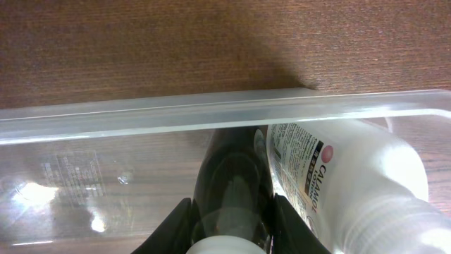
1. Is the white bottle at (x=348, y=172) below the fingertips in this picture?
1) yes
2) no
2
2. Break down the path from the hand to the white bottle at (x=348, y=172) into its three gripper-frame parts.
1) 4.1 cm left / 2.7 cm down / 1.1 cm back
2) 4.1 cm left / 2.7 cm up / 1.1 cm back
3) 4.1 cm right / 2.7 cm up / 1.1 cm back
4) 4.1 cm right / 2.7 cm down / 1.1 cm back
3
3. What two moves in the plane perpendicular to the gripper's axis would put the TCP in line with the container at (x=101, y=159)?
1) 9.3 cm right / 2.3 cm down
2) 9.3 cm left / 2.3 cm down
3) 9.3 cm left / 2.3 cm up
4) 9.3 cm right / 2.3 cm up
2
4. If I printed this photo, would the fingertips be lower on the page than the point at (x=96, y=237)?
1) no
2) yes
1
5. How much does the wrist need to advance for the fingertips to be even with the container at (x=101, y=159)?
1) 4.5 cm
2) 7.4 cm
2
